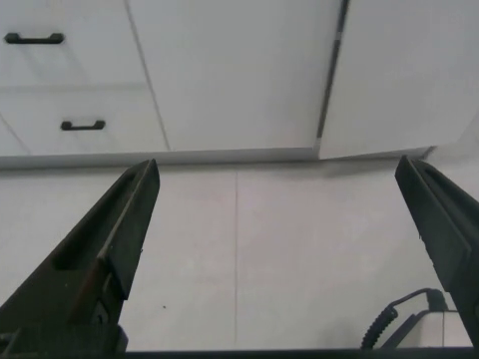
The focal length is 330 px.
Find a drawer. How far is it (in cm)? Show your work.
Pixel: (35, 111)
Endpoints: (6, 122), (157, 119)
Apparent span = √((157 - 6)² + (122 - 119)²) = 151 px
Physical span ≈ 35.9 cm
Distance = focal length · physical span / apparent span = 330 · 35.9 / 151 = 78.5 cm
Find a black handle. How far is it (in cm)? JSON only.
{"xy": [13, 39], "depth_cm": 60.1}
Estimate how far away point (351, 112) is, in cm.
80.2
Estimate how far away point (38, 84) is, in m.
0.692
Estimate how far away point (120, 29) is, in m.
0.614
